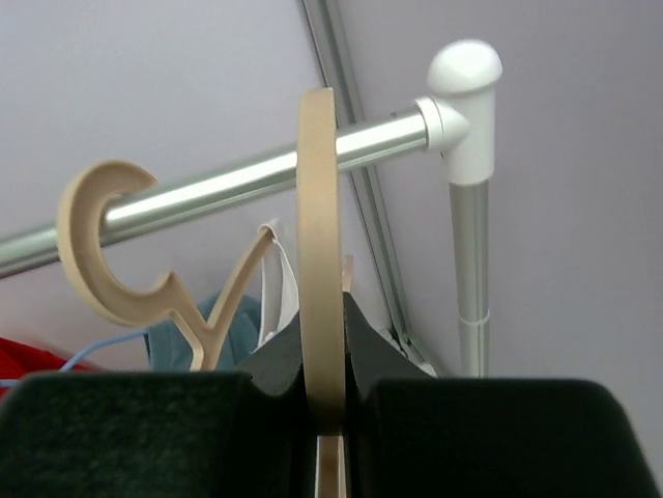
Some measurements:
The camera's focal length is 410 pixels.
[request] What is the distance between the camera and the spot at pixel 535,62 (cm)? Tell me briefly.
[reply] About 22.9 cm.
[request] depth of the spot at pixel 221,330
Report lengths in cm. Tell me briefly.
[reply] Roughly 25.8 cm.
[request] What's the distance from my viewpoint to the spot at pixel 641,74 (cm)? Tell me briefly.
[reply] 17.9 cm or so.
[request] The spot at pixel 583,155 and the spot at pixel 425,205: which is further from the camera? Tell me briefly.
[reply] The spot at pixel 425,205, I'd say.
[request] Give me the depth of the spot at pixel 585,250. Report lengths in cm. Tell me briefly.
[reply] Somewhere near 25.5 cm.
[request] Please compute the straight-line distance between the spot at pixel 585,250 and the spot at pixel 310,86. Report lengths in cm. Tell me briefly.
[reply] 33.8 cm or so.
